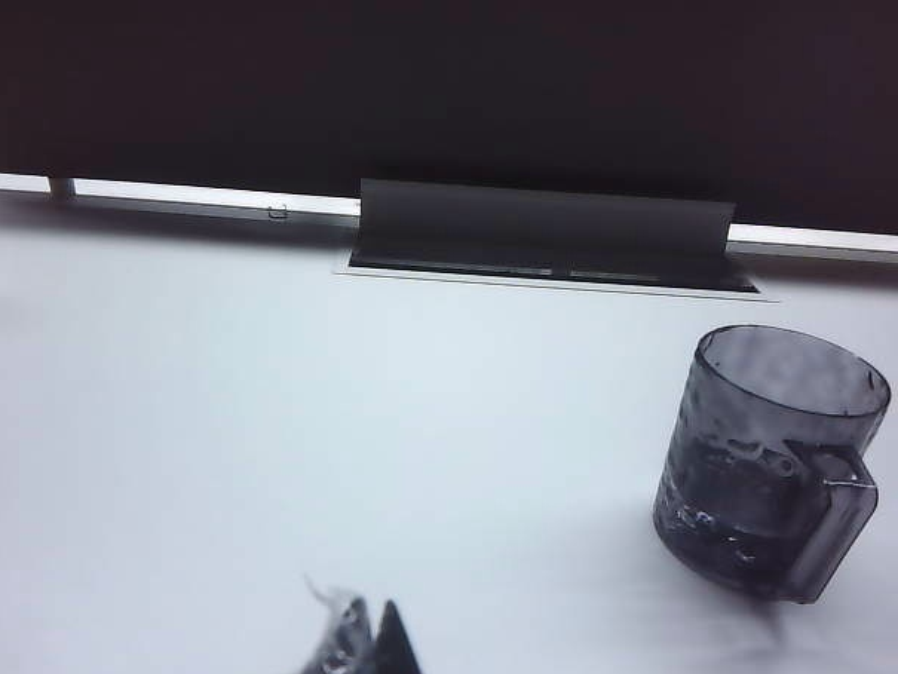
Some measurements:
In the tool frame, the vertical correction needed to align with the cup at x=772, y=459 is 0.09 meters down.
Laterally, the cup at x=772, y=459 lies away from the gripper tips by 0.14 meters to the right.
